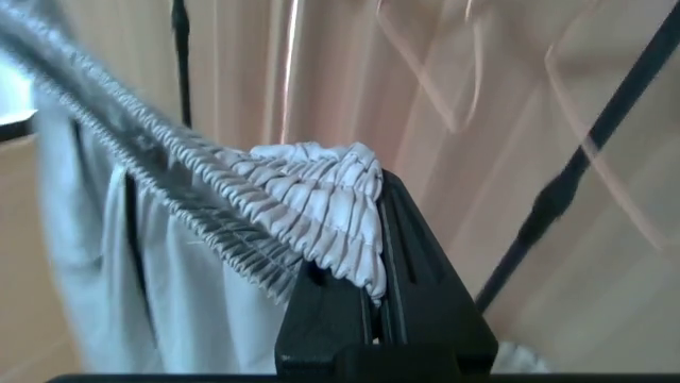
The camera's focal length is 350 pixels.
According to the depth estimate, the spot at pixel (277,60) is seventy-eight centimetres from the camera.
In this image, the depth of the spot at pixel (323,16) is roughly sixty-seven centimetres.
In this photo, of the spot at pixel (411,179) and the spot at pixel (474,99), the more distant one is the spot at pixel (411,179).
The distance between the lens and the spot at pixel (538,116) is fifty-nine centimetres.
